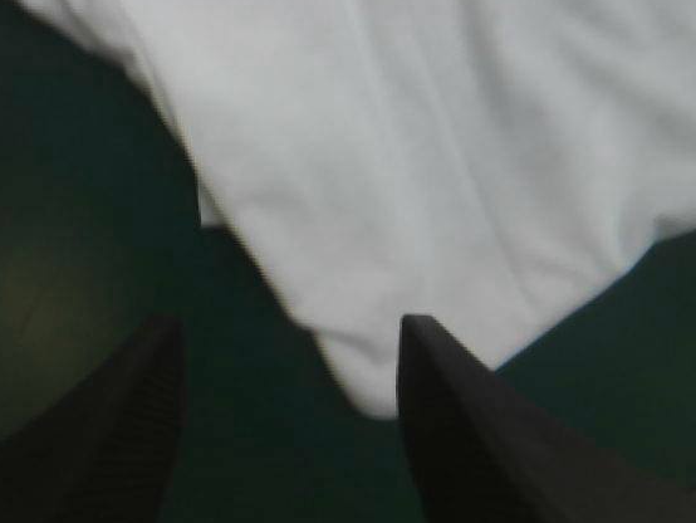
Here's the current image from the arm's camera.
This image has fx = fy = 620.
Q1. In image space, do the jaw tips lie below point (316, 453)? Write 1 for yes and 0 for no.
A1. 0.

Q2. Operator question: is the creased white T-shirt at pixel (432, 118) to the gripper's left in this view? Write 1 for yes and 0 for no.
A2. 0

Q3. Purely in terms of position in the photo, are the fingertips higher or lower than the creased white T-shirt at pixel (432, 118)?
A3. In the photo, the fingertips appear lower than the creased white T-shirt at pixel (432, 118).

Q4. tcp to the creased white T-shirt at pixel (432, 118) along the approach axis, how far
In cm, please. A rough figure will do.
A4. Still 14cm.

